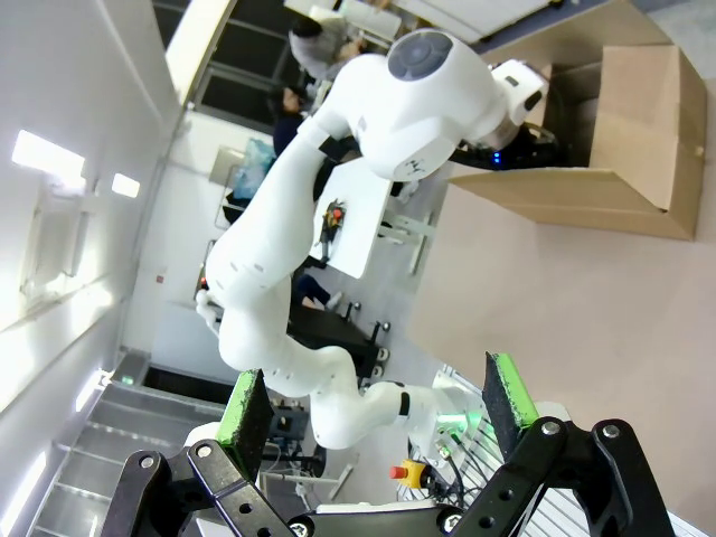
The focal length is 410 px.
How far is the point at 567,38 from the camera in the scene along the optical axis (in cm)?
47.0

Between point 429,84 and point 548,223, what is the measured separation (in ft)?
1.435

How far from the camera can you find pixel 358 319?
353.8 cm

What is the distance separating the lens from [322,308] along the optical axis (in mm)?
3918

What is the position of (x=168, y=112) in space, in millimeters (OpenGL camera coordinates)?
(-2395, 2065, -4462)

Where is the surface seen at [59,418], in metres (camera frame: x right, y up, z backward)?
(-2.739, -1.303, -2.862)

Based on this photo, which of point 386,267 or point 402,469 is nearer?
point 402,469

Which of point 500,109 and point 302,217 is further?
point 302,217

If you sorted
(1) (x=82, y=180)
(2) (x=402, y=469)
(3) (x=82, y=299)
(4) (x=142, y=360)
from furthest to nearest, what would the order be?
(4) (x=142, y=360), (3) (x=82, y=299), (1) (x=82, y=180), (2) (x=402, y=469)

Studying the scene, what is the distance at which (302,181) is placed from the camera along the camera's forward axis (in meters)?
0.509

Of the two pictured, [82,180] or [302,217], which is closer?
[302,217]

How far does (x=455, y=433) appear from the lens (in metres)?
0.918

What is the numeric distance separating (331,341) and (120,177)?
2.647 m

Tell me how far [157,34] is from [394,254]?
2.931 m

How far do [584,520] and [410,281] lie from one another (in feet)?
7.723

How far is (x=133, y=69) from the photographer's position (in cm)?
274.2

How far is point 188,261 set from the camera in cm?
557.2

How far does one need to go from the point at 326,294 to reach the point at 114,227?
233.2cm

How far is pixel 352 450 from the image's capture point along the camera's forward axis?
2989 mm

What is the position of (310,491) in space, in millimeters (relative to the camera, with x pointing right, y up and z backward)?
(-459, -2033, -3478)

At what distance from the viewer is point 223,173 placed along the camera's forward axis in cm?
562.9

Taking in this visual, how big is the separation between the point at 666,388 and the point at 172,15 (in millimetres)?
6343

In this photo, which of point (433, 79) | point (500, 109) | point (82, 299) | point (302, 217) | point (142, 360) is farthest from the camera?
point (142, 360)
